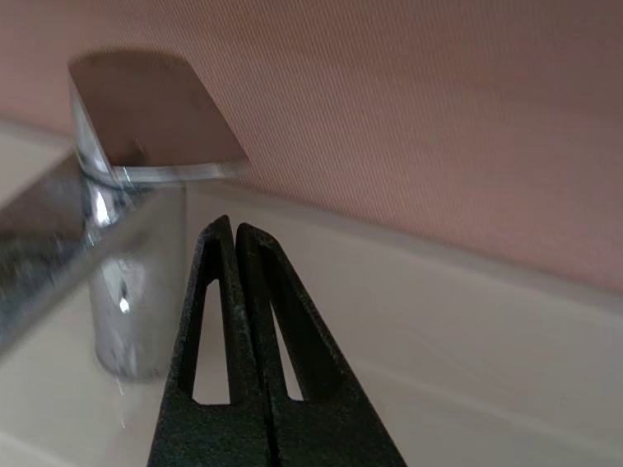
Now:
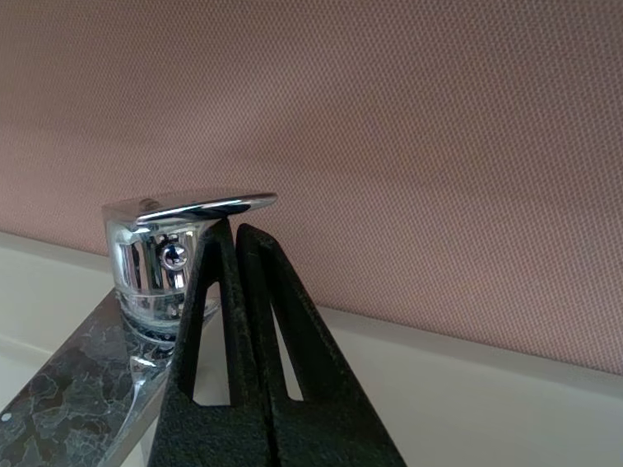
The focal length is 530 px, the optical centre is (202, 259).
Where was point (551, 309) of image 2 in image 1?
[494, 204]
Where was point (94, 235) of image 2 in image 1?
[59, 115]
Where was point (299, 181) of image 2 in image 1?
[267, 62]
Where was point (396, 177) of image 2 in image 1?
[362, 61]
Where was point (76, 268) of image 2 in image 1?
[39, 147]
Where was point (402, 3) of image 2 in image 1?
out of view
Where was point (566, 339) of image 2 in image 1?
[504, 235]
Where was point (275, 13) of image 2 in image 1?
out of view
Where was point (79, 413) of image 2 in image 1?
[30, 251]
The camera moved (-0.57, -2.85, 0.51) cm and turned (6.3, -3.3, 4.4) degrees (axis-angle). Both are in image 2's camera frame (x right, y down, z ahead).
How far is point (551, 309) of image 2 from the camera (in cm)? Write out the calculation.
Same point in image 1: (494, 204)
Lens distortion: small
Corrected for the turn = (494, 204) rotated by (-6.3, 3.3, -4.4) degrees = (530, 238)
Disparity in y = 238 − 309 = -71 px
Pixels from centre = 238 − 259 = -21 px
Depth = (focal length × move down − pixels from centre × move ahead) / disparity = (530 × (-2.85) − (-21) × 0.51) / (-71) = (-1510.5 − (-10.71)) / (-71) = -1499.79 / (-71) = 21.1 cm
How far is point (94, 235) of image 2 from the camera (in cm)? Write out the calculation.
Same point in image 1: (59, 115)
Lens distortion: small
Corrected for the turn = (59, 115) rotated by (-6.3, 3.3, -4.4) degrees = (86, 187)
Disparity in y = 187 − 235 = -48 px
Pixels from centre = 187 − 259 = -72 px
Depth = (focal length × move down − pixels from centre × move ahead) / disparity = (530 × (-2.85) − (-72) × 0.51) / (-48) = (-1510.5 − (-36.72)) / (-48) = -1473.78 / (-48) = 30.7 cm
